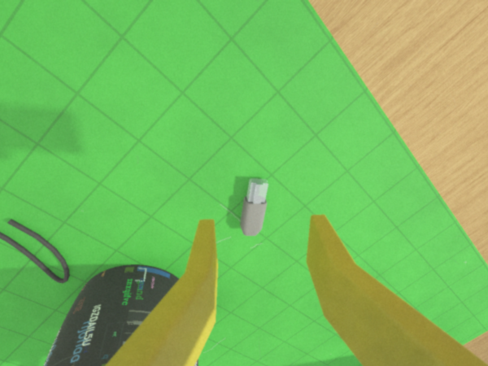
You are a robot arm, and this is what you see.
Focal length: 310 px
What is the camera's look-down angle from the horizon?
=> approx. 59°
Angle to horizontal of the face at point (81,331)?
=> approx. 89°
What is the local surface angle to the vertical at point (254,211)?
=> approx. 90°
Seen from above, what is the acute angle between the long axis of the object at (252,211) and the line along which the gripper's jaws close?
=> approx. 81°
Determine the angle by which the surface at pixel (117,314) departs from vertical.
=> approx. 2°
